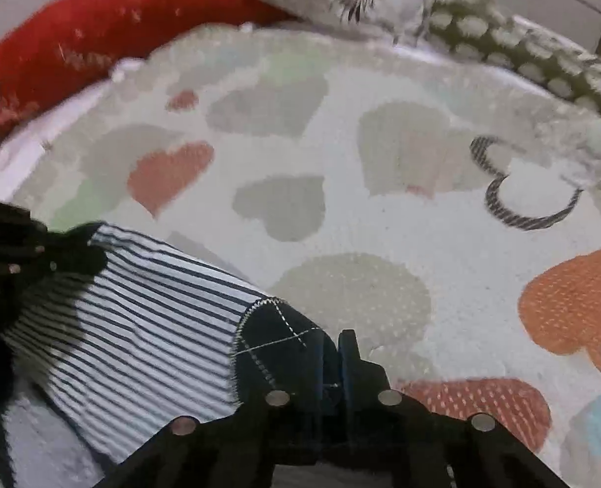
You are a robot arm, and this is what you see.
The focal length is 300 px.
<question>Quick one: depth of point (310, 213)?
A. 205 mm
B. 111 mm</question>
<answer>A.</answer>
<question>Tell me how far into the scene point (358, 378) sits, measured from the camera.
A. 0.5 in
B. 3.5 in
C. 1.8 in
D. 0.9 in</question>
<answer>B.</answer>
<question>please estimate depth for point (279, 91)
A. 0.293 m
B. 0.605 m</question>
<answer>A.</answer>
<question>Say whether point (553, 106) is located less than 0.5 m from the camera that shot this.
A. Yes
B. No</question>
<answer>A.</answer>
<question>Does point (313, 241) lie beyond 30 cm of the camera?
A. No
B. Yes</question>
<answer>A.</answer>
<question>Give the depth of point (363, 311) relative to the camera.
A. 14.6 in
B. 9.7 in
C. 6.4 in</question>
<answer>C.</answer>
